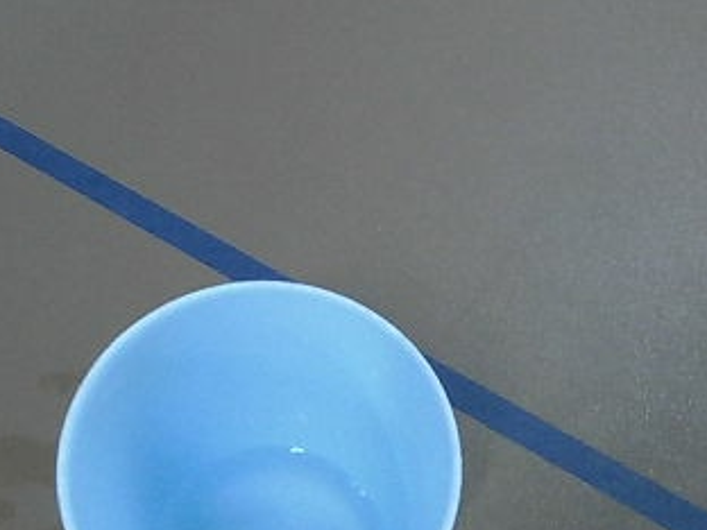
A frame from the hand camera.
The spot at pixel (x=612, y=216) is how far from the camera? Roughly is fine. It's 329 millimetres away.
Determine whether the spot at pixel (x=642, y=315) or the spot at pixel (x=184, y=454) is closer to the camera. The spot at pixel (x=184, y=454) is nearer the lens.
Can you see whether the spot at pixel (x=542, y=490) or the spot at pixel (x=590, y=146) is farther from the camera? The spot at pixel (x=590, y=146), I'd say.
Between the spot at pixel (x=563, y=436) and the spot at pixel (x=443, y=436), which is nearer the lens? The spot at pixel (x=443, y=436) is the nearer one.
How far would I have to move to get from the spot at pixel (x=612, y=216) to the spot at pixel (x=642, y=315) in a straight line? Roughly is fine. 36 millimetres
